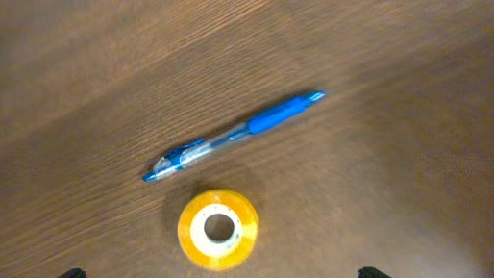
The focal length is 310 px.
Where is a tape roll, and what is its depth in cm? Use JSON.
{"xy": [216, 255], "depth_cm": 21.8}
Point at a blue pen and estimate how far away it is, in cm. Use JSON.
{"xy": [180, 159], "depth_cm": 22.9}
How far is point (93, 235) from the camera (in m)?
0.26
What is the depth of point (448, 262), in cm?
20.5
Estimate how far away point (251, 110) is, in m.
0.23
